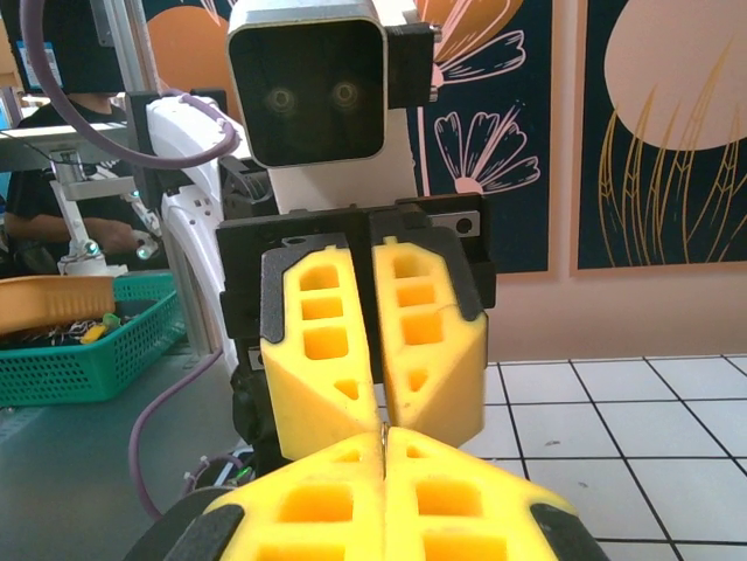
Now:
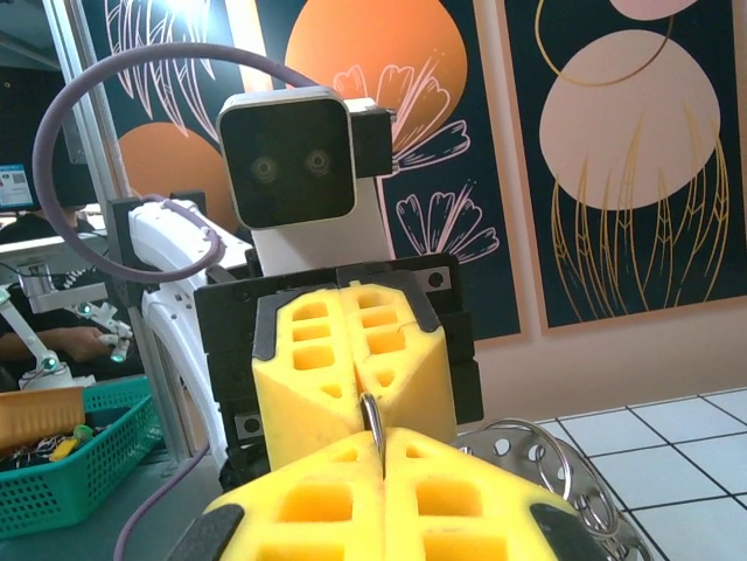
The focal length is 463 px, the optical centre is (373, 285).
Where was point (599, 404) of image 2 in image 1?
[616, 351]
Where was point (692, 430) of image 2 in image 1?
[706, 389]
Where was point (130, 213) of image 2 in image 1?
[147, 106]
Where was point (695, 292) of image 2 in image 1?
[742, 250]
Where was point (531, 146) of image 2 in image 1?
[593, 70]
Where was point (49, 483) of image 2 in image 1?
[80, 362]
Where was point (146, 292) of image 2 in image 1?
[166, 195]
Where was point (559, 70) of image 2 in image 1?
out of view
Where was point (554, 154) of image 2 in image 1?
[618, 81]
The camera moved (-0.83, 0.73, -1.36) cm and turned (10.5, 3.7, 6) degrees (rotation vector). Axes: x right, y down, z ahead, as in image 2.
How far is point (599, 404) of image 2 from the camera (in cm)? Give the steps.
Same point in image 1: (616, 351)
Lens distortion: small
Without the rotation = (616, 351) rotated by (-10.5, -3.7, -6) degrees = (597, 412)
Disparity in y = 412 - 404 = 8 px, too small to triangulate
Depth by eye ~ 72.1 cm
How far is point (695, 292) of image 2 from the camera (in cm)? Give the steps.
Same point in image 1: (742, 250)
Lens distortion: small
Without the rotation = (742, 250) rotated by (-10.5, -3.7, -6) degrees = (693, 300)
Disparity in y = 300 - 292 = 8 px, too small to triangulate
Depth by eye ~ 70.0 cm
